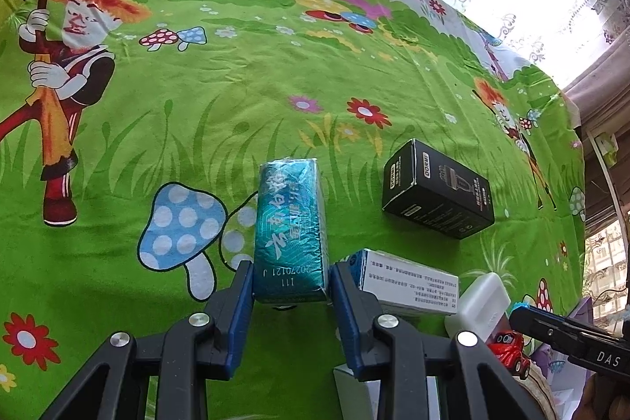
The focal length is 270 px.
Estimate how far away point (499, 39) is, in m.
0.498
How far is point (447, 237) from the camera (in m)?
0.190
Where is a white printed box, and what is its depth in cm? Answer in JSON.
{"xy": [406, 282], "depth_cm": 12.5}
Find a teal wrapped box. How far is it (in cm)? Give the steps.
Location: (289, 231)
Edges: (255, 232), (325, 232)
Apparent span = 325 − 255 = 70 px
Real span ≈ 2.9 cm
Distance = focal length × real span / apparent span = 270 × 2.9 / 70 = 11.2 cm
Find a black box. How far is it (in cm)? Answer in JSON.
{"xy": [438, 189], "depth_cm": 15.3}
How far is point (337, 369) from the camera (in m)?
0.123
